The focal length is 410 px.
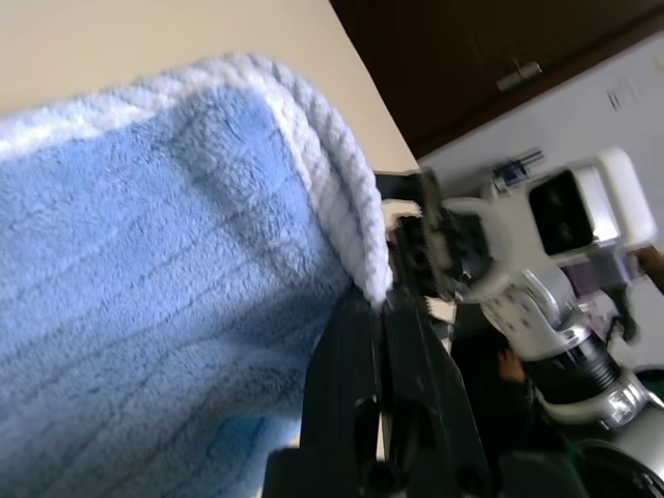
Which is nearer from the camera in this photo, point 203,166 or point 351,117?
point 203,166

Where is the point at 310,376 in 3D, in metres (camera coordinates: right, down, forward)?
(-0.003, 0.025, 0.082)

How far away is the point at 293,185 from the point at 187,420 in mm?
73

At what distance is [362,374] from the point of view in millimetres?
81

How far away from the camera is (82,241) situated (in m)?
0.110

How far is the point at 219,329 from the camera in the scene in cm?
12.0

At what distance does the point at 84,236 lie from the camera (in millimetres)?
110

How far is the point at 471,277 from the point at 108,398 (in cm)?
19.5

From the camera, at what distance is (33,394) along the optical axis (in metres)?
0.106

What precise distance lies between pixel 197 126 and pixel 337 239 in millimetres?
50

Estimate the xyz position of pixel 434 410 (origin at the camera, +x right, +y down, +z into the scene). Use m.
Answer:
(0.019, 0.028, 0.072)

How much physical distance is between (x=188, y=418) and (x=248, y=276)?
0.142ft

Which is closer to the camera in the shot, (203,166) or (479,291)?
(203,166)

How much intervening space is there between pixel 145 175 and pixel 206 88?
0.030m

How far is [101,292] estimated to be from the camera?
0.364 ft

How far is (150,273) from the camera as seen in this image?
0.376 ft

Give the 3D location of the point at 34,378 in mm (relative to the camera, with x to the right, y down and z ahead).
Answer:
(-76, 33, 106)

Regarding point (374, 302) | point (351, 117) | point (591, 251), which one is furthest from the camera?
point (351, 117)

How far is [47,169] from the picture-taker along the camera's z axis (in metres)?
0.108

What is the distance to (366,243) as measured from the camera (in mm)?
113

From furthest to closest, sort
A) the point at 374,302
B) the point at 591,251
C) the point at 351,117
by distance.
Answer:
the point at 351,117, the point at 591,251, the point at 374,302

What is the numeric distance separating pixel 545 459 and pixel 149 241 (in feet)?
0.341
